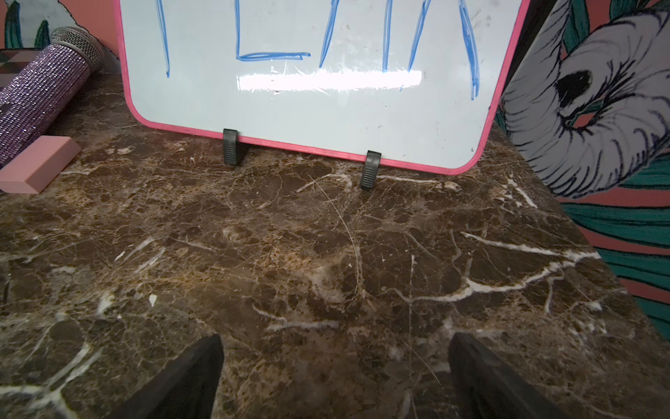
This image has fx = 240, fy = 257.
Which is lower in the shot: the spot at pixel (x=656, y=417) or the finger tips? The spot at pixel (x=656, y=417) is lower in the shot.
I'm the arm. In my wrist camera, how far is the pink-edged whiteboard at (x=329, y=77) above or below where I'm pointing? On the wrist cam picture, the pink-edged whiteboard at (x=329, y=77) is away from where the fingers aim, vertically, by 9.6 cm up.
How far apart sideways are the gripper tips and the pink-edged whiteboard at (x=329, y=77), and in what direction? The TCP must translate sideways to align with the pink-edged whiteboard at (x=329, y=77), by 0.4 cm to the left.
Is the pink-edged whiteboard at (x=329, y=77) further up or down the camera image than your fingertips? In the camera image, the pink-edged whiteboard at (x=329, y=77) appears further up.
